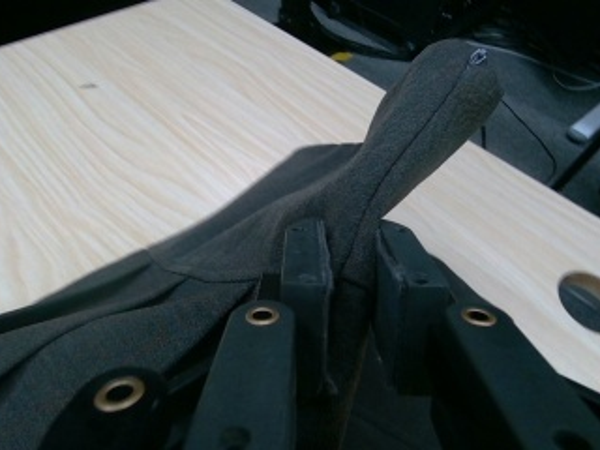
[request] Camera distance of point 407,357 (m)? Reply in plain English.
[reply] Measured from the camera, point 407,357 is 0.077 metres away.
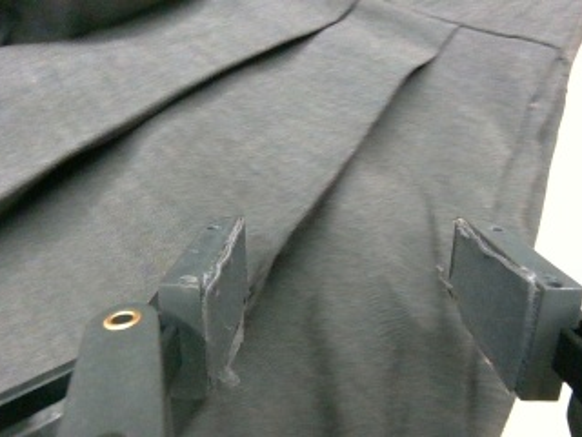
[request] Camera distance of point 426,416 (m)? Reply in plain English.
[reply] Measured from the camera, point 426,416 is 0.090 metres away.
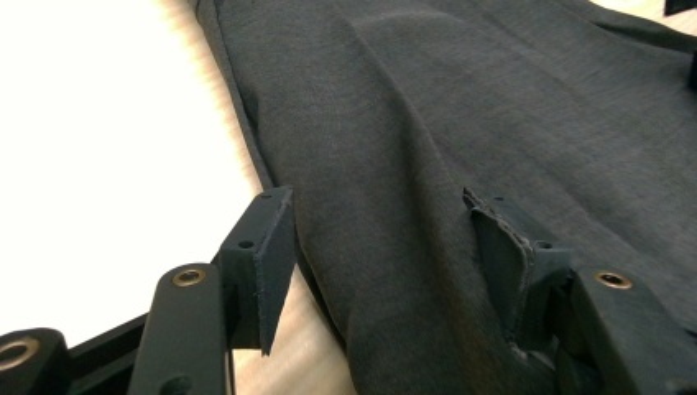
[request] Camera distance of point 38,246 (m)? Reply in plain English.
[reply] Measured from the camera, point 38,246 is 0.119 metres away.
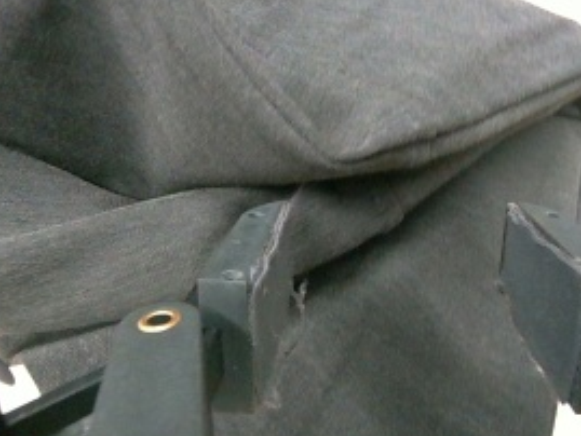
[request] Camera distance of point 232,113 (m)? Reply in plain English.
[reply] Measured from the camera, point 232,113 is 0.171 metres away.
